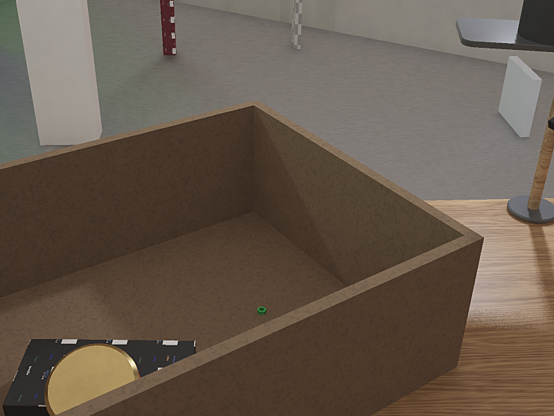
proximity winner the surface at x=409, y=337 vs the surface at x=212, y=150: The surface at x=409, y=337
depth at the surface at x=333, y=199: 86 cm
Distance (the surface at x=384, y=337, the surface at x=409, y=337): 4 cm
